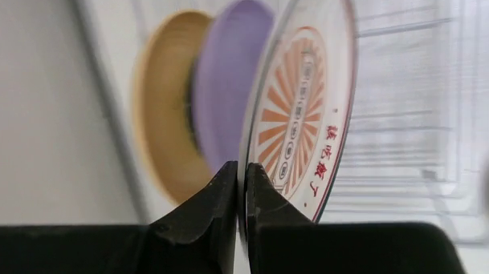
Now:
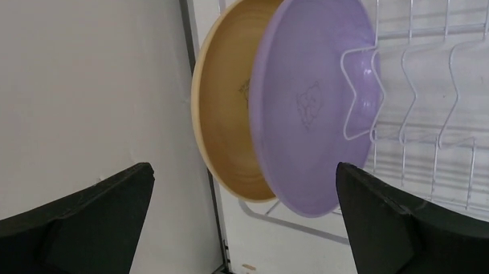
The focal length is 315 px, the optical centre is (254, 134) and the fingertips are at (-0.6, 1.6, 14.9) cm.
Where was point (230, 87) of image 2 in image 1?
[166, 106]
